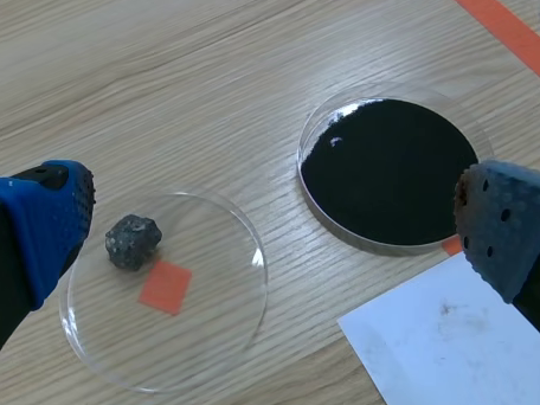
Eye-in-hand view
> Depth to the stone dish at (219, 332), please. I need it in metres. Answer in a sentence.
The distance from the camera to the stone dish at (219, 332) is 0.196 metres.
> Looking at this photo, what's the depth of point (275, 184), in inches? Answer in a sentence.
In camera coordinates, point (275, 184) has a depth of 8.9 inches.
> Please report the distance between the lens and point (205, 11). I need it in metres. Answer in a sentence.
Measured from the camera, point (205, 11) is 0.280 metres away.
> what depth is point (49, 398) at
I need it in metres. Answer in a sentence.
Relative to the camera, point (49, 398) sits at a depth of 0.186 metres.
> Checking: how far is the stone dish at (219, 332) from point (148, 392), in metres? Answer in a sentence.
The distance of the stone dish at (219, 332) from point (148, 392) is about 0.037 metres.
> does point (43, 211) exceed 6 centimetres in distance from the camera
Yes
